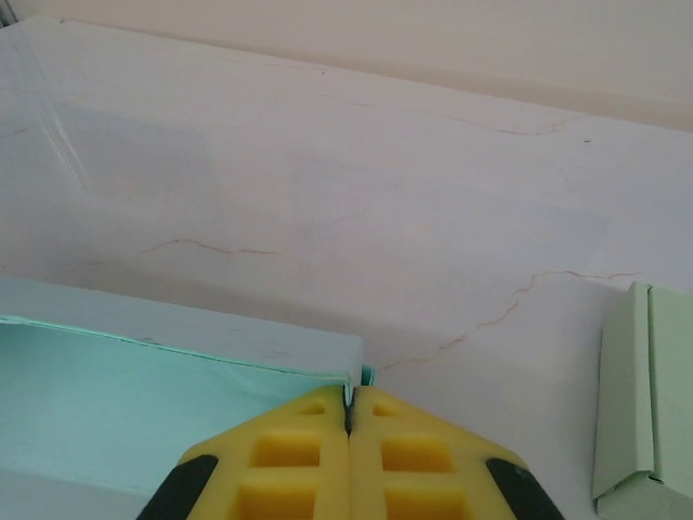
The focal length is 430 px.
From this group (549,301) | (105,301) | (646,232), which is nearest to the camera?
(105,301)

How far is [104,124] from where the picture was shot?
373 millimetres

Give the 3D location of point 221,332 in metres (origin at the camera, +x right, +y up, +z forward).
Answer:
(-0.032, -0.019, 0.112)

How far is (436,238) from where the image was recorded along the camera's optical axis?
28.8 cm

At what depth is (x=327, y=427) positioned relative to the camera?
0.073 metres

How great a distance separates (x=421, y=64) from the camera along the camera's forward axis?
17.43 inches

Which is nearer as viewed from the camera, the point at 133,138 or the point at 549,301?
the point at 549,301

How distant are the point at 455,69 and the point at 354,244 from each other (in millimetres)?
264

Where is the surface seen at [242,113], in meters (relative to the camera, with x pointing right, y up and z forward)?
(-0.095, 0.136, 0.393)

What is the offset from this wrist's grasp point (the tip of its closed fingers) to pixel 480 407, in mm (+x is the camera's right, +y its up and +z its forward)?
(65, -39, 114)

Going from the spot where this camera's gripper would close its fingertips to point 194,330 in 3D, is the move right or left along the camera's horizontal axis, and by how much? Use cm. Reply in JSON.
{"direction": "left", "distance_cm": 4.1}

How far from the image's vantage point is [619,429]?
0.580 feet

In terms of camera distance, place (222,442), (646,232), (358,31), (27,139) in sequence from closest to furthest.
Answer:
(222,442)
(646,232)
(27,139)
(358,31)

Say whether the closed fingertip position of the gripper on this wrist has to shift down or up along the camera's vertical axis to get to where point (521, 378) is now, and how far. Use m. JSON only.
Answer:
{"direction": "down", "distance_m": 0.028}

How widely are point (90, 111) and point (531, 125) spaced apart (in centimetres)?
40.8

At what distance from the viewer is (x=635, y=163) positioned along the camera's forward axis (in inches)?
14.11

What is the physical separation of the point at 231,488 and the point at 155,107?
1.354 ft

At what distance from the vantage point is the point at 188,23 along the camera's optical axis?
19.22 inches

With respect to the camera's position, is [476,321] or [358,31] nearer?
[476,321]

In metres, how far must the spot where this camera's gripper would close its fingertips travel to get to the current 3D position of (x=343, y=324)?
0.145

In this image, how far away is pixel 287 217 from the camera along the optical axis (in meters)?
0.297

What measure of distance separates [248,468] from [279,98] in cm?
40.3

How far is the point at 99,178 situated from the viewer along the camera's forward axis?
1.050 ft

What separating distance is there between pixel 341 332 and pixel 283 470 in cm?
17.6

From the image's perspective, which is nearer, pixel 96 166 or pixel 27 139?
pixel 96 166

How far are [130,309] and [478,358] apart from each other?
0.576ft

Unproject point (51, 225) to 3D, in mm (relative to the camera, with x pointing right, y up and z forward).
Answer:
(-197, 23, 284)
